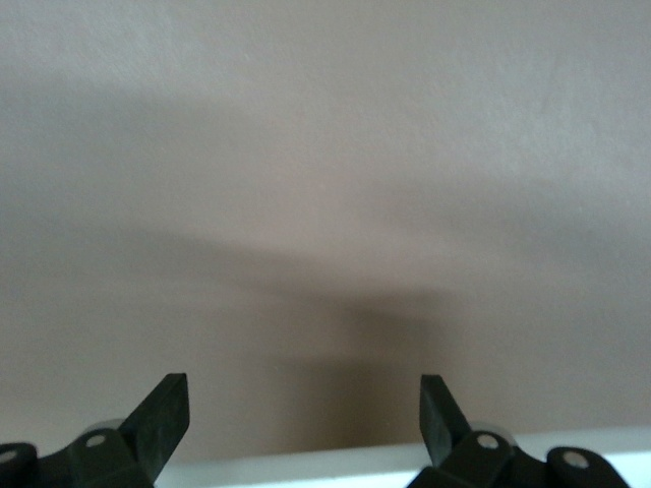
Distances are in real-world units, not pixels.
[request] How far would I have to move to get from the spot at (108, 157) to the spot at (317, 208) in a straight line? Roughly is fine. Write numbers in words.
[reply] One hundred thirty-three millimetres
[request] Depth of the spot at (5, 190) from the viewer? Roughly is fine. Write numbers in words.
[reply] Two hundred forty-eight millimetres
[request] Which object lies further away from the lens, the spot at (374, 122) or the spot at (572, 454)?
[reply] The spot at (374, 122)
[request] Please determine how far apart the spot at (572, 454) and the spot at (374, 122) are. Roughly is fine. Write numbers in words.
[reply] One hundred eighty-seven millimetres
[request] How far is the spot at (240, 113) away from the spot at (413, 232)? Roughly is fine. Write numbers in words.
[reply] One hundred twenty-eight millimetres
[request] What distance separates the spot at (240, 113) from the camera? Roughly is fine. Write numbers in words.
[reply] Two hundred thirty-one millimetres
